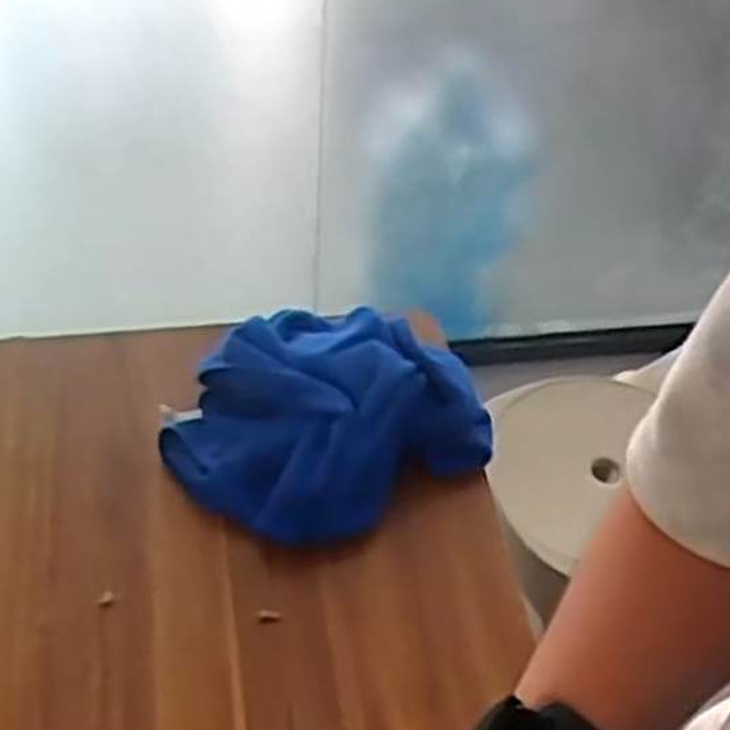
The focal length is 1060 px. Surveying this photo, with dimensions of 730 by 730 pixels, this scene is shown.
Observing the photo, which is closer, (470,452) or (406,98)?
(470,452)

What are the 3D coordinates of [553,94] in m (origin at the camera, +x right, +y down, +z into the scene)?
(0.272, -0.390, 1.539)

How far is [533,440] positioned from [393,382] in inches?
18.35

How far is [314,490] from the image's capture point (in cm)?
65.5

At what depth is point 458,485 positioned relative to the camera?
724 mm

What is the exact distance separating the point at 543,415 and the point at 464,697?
570mm

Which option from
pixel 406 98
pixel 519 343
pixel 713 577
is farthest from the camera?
pixel 519 343

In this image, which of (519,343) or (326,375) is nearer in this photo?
(326,375)

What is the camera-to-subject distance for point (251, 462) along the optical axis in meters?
0.688

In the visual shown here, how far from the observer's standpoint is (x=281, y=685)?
0.604 metres

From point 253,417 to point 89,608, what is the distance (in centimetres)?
16.9

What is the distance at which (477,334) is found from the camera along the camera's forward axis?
75.42 inches

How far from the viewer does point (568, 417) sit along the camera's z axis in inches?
45.35

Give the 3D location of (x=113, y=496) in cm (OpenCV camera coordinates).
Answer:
(-17.0, 8.9, 71.1)

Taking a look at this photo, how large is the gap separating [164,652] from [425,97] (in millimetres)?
1167

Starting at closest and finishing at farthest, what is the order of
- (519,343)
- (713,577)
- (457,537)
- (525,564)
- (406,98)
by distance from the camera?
(713,577) → (457,537) → (525,564) → (406,98) → (519,343)

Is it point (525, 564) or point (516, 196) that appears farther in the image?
point (516, 196)

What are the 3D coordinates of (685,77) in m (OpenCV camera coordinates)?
(0.473, -0.426, 1.588)

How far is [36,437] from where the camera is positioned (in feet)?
2.424

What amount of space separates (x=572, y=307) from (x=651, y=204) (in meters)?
0.247

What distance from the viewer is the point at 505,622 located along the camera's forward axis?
656 mm

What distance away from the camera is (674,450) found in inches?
14.16

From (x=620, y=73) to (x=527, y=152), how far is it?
17.2cm
